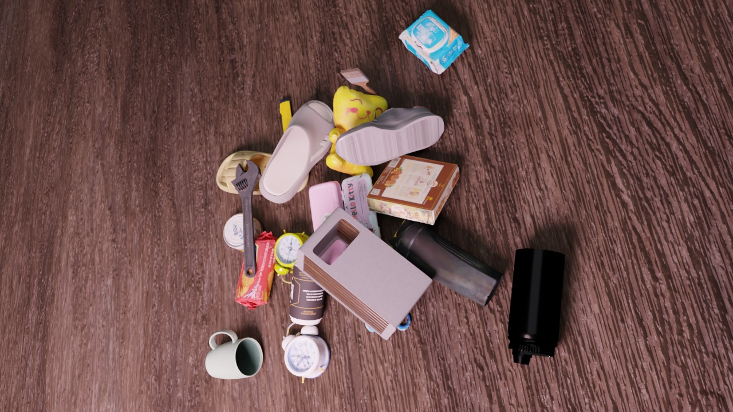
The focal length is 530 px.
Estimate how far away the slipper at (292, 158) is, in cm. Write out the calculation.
Edge pixels: (326, 103), (272, 202)
Physical span across the line of sight ≈ 25.1 cm
Apparent span = √((326 - 272)² + (202 - 103)²) = 113 px
Distance = focal length × physical span / apparent span = 530 × 25.1 / 113 = 117.7 cm
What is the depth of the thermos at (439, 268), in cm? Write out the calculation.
Edge pixels: (397, 230), (493, 294)
Physical span across the line of sight ≈ 22.3 cm
Apparent span = √((493 - 397)² + (294 - 230)²) = 115 px
Distance = focal length × physical span / apparent span = 530 × 22.3 / 115 = 102.8 cm
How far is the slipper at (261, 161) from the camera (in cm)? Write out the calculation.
Edge pixels: (215, 179), (307, 176)
Physical span across the line of sight ≈ 21.9 cm
Apparent span = √((307 - 215)² + (179 - 176)²) = 92 px
Distance = focal length × physical span / apparent span = 530 × 21.9 / 92 = 126.2 cm
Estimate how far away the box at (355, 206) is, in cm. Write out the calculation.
Edge pixels: (316, 184), (333, 261)
Physical span across the line of sight ≈ 17.0 cm
Apparent span = √((333 - 316)² + (261 - 184)²) = 79 px
Distance = focal length × physical span / apparent span = 530 × 17.0 / 79 = 114.1 cm
